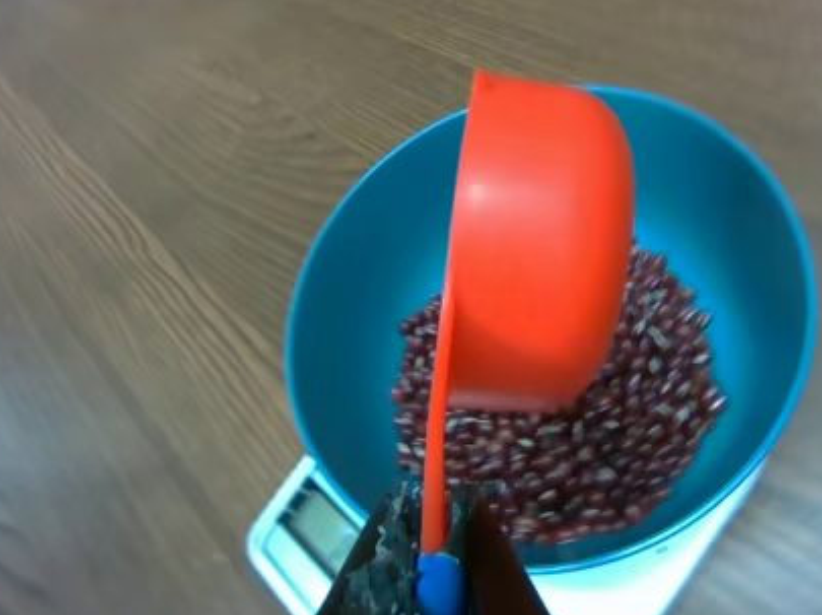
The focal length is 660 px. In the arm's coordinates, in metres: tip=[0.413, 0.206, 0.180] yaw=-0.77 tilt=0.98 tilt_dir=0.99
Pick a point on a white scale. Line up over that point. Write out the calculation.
White scale: pixel (607, 601)
Spot straight below the gripper: (580, 610)
Gap right in the picture ≈ 0.010 m
Gap up in the picture ≈ 0.003 m
Picture right, in the arm's axes = (cos(yaw), sin(yaw)) = (cos(-0.77), sin(-0.77)) = (0.718, -0.696)
Picture up, in the arm's axes = (-sin(yaw), cos(yaw)) = (0.696, 0.718)
Move = gap right · picture right + gap up · picture up = 0.010 · (0.718, -0.696) + 0.003 · (0.696, 0.718) = (0.009, -0.005) m
Target = tip + move = (0.413, 0.206) + (0.009, -0.005) = (0.422, 0.201) m
Length of the move = √(0.009² + (-0.005)²) = 0.010 m
Lined up before moving (within 0.02 m)? 0.010 < 0.02, so yes
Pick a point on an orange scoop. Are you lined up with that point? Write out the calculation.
Orange scoop: pixel (540, 240)
Spot straight below the gripper: (580, 610)
Gap right in the picture ≈ 0.018 m, after correcting for the viewing angle (in raw pixels, the point is left of the landing spot)
Gap up in the picture ≈ 0.034 m
Picture right, in the arm's axes = (cos(yaw), sin(yaw)) = (cos(-0.77), sin(-0.77)) = (0.718, -0.696)
Picture up, in the arm's axes = (-sin(yaw), cos(yaw)) = (0.696, 0.718)
Move = gap right · picture right + gap up · picture up = 0.018 · (0.718, -0.696) + 0.034 · (0.696, 0.718) = (0.037, 0.012) m
Target = tip + move = (0.413, 0.206) + (0.037, 0.012) = (0.450, 0.218) m
Length of the move = √(0.037² + 0.012²) = 0.039 m
Lined up (within 0.02 m)? 0.039 ≥ 0.02, so no
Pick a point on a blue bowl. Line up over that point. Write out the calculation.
Blue bowl: pixel (715, 212)
Spot straight below the gripper: (580, 610)
Gap right in the picture ≈ 0.065 m
Gap up in the picture ≈ 0.123 m
Picture right, in the arm's axes = (cos(yaw), sin(yaw)) = (cos(-0.77), sin(-0.77)) = (0.718, -0.696)
Picture up, in the arm's axes = (-sin(yaw), cos(yaw)) = (0.696, 0.718)
Move = gap right · picture right + gap up · picture up = 0.065 · (0.718, -0.696) + 0.123 · (0.696, 0.718) = (0.132, 0.043) m
Target = tip + move = (0.413, 0.206) + (0.132, 0.043) = (0.545, 0.249) m
Length of the move = √(0.132² + 0.043²) = 0.139 m
Lined up before moving (within 0.02 m)? 0.139 ≥ 0.02, so no
